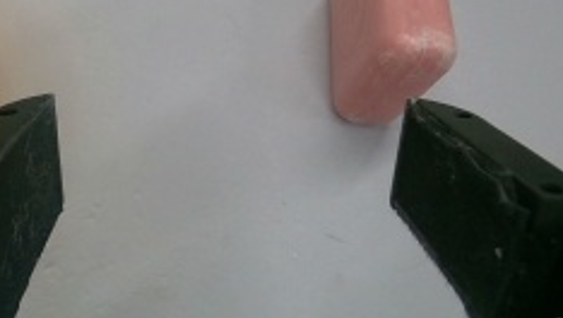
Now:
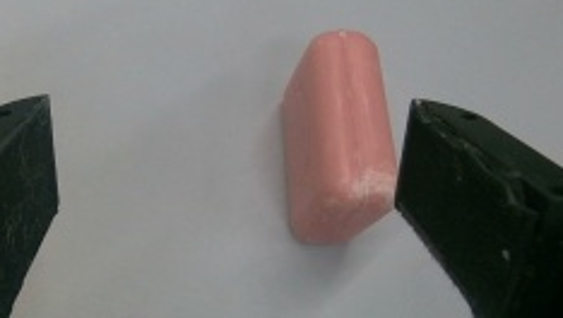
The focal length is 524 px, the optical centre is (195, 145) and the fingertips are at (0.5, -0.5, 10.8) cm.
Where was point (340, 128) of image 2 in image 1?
out of view
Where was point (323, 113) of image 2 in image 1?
out of view
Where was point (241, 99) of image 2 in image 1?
out of view
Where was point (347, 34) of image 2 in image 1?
out of view
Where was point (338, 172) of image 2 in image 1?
[395, 26]
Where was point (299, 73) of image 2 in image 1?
out of view
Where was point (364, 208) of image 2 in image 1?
[420, 64]
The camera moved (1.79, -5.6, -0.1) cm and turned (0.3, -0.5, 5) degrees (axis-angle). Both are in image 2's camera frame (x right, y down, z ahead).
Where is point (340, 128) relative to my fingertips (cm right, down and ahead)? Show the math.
Same point in image 1: out of view, so can't triangulate
Depth by eye ~ 19.1 cm
Right of the camera = (x - centre x) * depth / focal length = (340 - 195) * 19.1 / 524 = 5.3 cm
Down from the camera = (y - centre y) * depth / focal length = (128 - 145) * 19.1 / 524 = -0.6 cm
Offset = (right, down, depth) - fingertips = (5.3, -0.6, 19.1) - (0.5, -0.5, 10.8) = (4.8, -0.1, 8.3) cm
Would closing now pinch that exact spot? no
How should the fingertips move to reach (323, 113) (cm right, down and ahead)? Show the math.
Same point in image 1: out of view, so can't triangulate
Depth by eye ~ 19.7 cm
Right of the camera = (x - centre x) * depth / focal length = (323 - 195) * 19.7 / 524 = 4.8 cm
Down from the camera = (y - centre y) * depth / focal length = (113 - 145) * 19.7 / 524 = -1.2 cm
Offset = (right, down, depth) - fingertips = (4.8, -1.2, 19.7) - (0.5, -0.5, 10.8) = (4.3, -0.7, 8.9) cm
Would closing now pinch that exact spot? no
